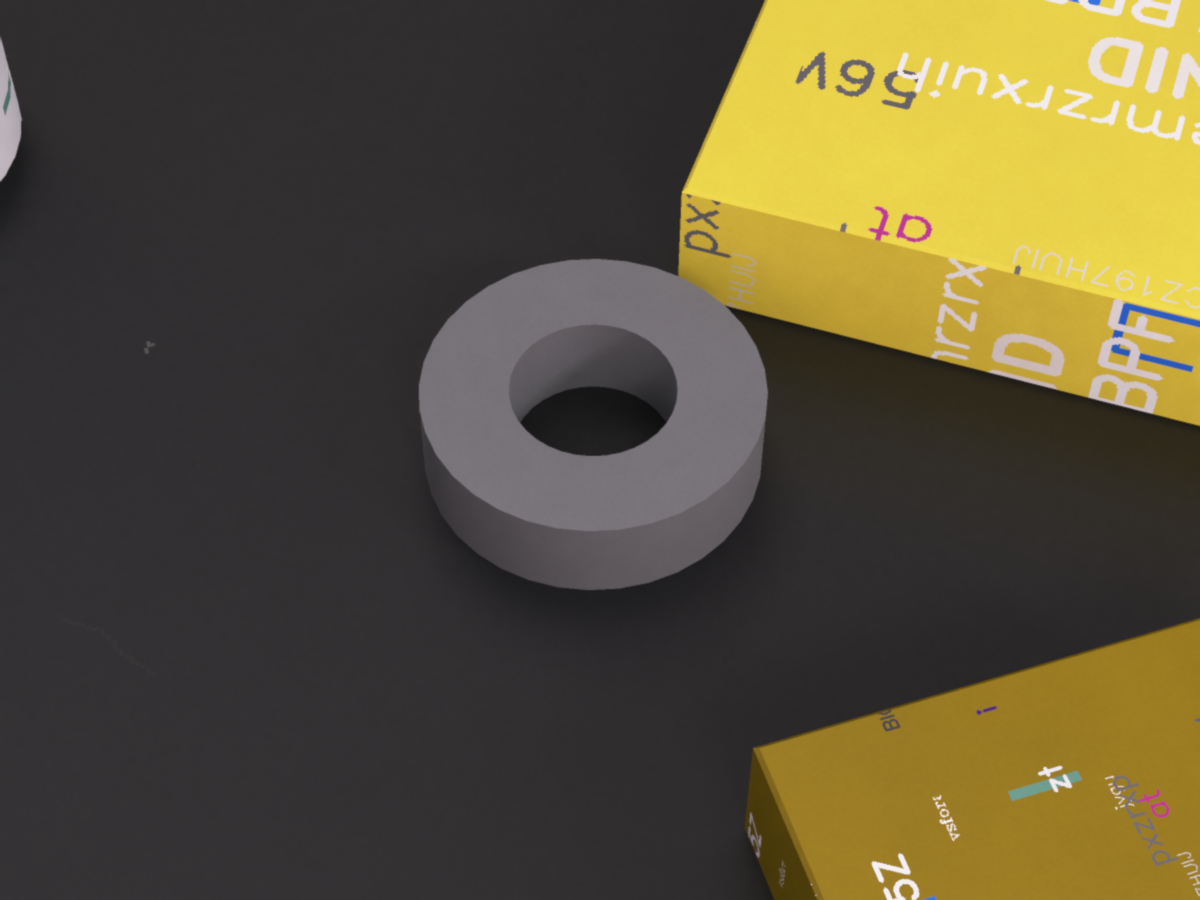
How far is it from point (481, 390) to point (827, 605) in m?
0.077

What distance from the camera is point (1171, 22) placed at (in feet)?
1.611

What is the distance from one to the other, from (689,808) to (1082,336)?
0.402 feet

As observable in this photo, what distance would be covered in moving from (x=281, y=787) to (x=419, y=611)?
43 millimetres

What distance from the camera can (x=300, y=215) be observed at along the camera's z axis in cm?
50.0

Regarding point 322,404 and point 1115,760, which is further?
point 322,404

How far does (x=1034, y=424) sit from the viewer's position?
1.531ft

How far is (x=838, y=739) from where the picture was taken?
0.390 meters

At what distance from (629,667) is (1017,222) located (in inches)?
4.54

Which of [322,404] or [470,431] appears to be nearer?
[470,431]

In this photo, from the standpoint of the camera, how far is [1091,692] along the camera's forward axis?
0.395 m

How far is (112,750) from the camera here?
1.383 feet

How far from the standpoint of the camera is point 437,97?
0.522 meters

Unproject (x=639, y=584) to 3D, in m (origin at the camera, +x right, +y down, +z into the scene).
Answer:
(0.007, 0.025, 0.443)

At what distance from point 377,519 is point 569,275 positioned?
6.1 centimetres

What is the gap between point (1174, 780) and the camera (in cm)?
38.5

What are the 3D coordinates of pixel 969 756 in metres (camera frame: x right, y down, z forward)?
(0.061, 0.050, 0.388)

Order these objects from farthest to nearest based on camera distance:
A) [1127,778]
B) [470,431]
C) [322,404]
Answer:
[322,404]
[470,431]
[1127,778]

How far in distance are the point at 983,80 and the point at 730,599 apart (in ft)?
0.402

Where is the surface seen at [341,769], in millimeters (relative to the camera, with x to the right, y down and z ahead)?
(-46, 57, 419)

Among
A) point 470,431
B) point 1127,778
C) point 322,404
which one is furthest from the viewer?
point 322,404

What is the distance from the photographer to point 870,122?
47.3 cm

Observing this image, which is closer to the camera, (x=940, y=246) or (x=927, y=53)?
(x=940, y=246)
